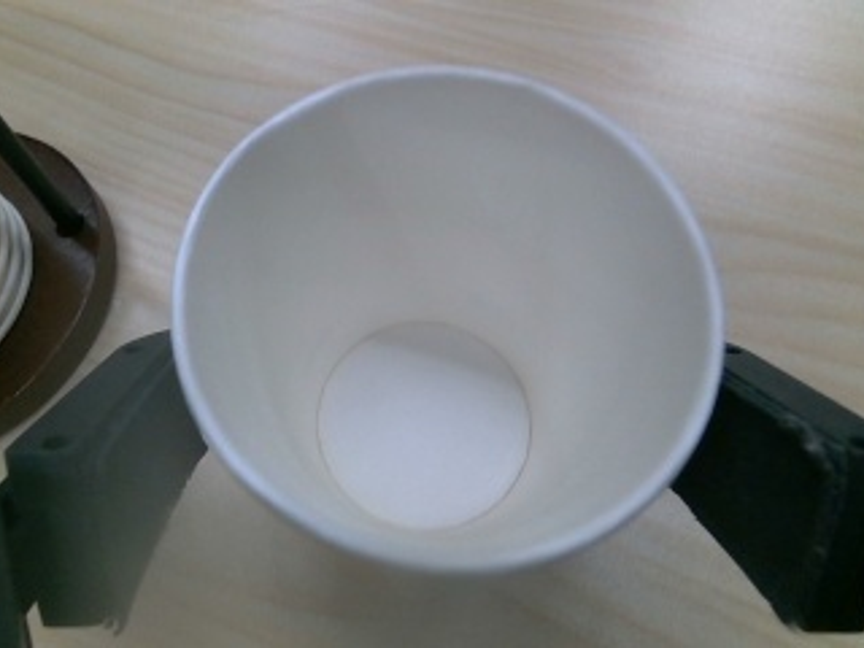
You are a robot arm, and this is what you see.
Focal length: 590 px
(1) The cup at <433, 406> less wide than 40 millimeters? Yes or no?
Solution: no
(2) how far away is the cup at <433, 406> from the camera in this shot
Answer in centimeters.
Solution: 15
